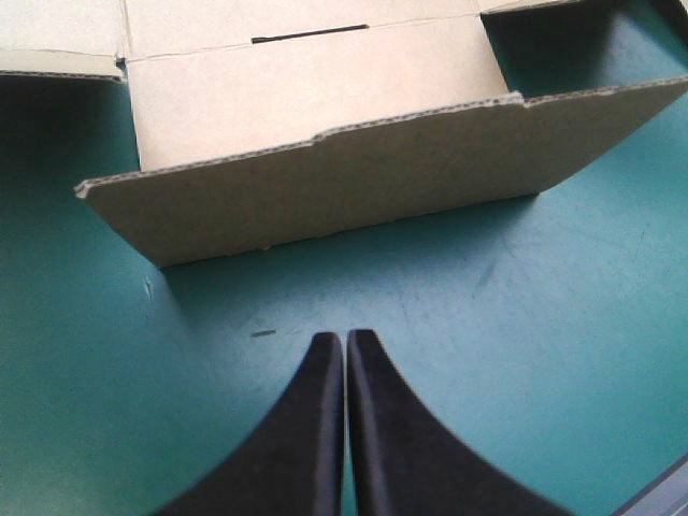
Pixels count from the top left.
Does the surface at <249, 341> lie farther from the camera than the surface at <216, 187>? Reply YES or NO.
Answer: YES
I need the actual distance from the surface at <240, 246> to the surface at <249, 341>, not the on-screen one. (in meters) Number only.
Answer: 0.039
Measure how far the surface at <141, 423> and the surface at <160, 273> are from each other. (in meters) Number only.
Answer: 0.059
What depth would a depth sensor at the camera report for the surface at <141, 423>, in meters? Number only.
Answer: 0.204
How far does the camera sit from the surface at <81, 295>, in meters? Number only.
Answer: 0.218
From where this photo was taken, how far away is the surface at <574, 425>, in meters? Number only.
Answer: 0.218
